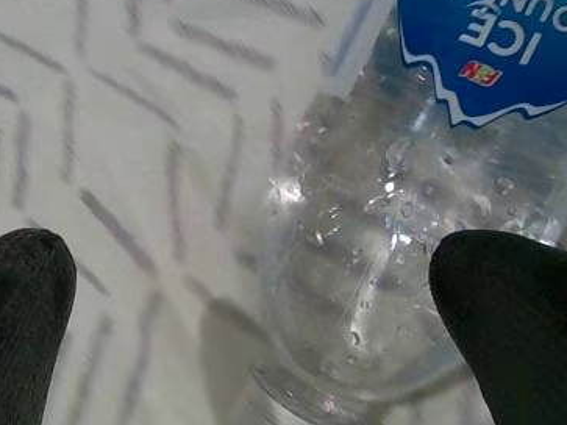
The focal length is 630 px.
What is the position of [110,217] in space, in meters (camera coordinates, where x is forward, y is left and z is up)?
(0.172, 0.049, -0.002)

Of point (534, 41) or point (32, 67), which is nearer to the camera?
point (534, 41)

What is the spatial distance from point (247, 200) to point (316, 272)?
0.03 meters

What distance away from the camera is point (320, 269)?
0.513 feet

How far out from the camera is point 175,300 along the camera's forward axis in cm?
16.4

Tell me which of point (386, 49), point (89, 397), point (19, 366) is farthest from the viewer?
point (89, 397)

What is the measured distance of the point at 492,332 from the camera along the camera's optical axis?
0.09m

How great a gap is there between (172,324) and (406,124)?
3.04 inches

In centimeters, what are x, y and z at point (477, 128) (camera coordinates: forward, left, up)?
(13.1, -3.8, 1.7)

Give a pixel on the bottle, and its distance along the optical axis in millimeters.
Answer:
(466, 136), 133 millimeters

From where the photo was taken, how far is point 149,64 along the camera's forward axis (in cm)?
17.8

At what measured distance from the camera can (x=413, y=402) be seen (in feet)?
0.49

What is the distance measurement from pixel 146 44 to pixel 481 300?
124mm

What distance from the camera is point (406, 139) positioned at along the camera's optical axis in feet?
0.47

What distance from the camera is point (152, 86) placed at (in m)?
0.18

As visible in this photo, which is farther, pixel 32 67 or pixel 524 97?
pixel 32 67

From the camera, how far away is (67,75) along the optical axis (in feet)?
0.60

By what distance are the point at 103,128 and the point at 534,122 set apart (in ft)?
0.37
